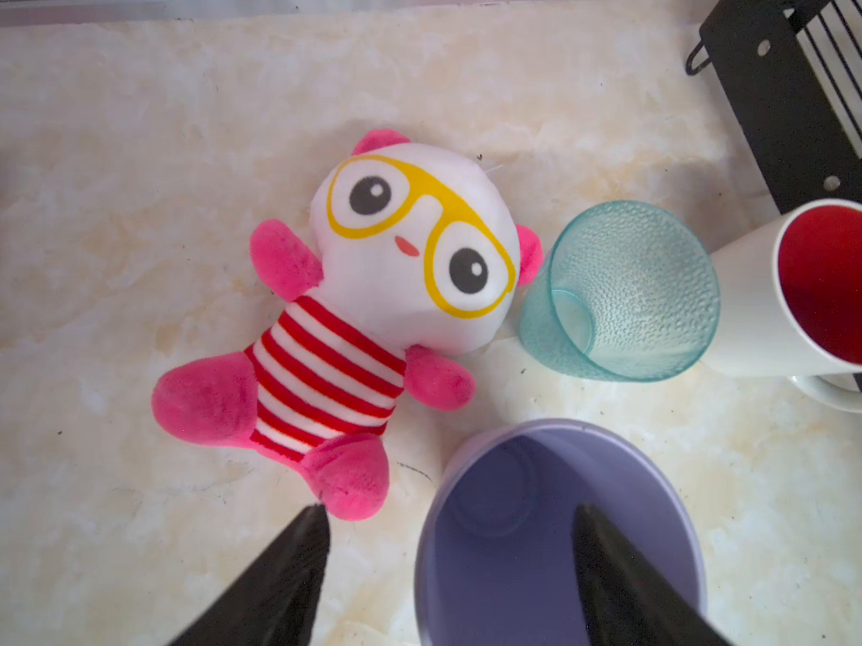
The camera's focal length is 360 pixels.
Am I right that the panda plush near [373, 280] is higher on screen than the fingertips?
Yes.
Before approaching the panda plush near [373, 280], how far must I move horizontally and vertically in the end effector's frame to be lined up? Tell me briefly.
The gripper should go 3.5 cm left and 2.6 cm up.
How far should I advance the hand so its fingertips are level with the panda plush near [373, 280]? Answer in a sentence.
To be level with the panda plush, the gripper must still advance 9.7 cm.
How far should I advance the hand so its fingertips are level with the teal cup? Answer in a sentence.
To be level with the teal cup, the gripper must still advance 13.8 cm.
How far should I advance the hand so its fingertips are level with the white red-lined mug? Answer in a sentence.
To be level with the white red-lined mug, the gripper must still advance 13.7 cm.
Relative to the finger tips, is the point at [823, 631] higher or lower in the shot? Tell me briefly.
In the shot, the point at [823, 631] appears lower than the finger tips.
